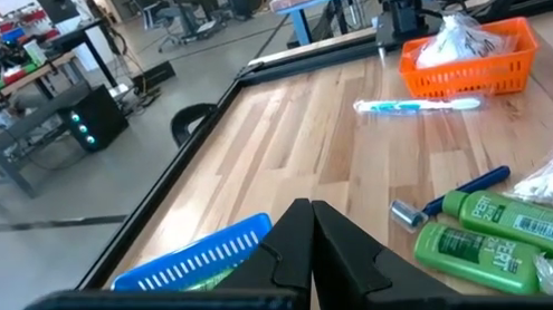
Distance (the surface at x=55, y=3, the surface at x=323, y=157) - 419.1 centimeters
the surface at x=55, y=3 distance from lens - 364.1 centimeters
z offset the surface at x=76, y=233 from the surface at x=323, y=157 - 189.9 centimeters
